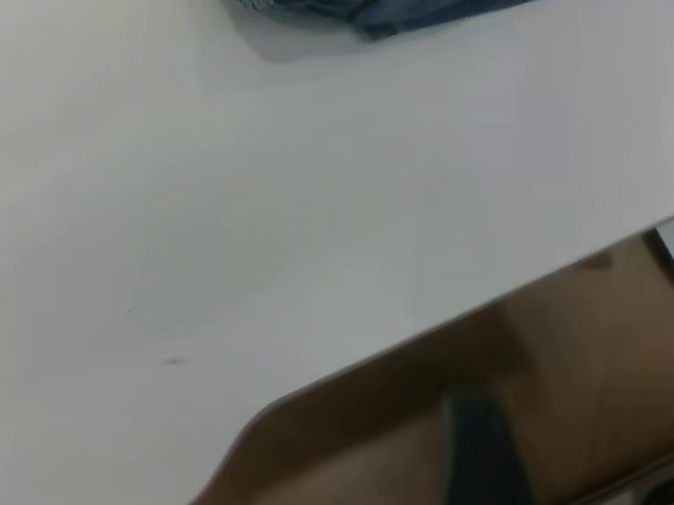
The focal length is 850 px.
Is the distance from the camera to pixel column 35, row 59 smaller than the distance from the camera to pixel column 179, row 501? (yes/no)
no
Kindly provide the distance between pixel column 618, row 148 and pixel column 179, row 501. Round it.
27 cm
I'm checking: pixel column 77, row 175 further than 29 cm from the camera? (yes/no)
yes
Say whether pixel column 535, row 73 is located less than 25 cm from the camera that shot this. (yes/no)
no
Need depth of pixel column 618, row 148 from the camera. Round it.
43 cm
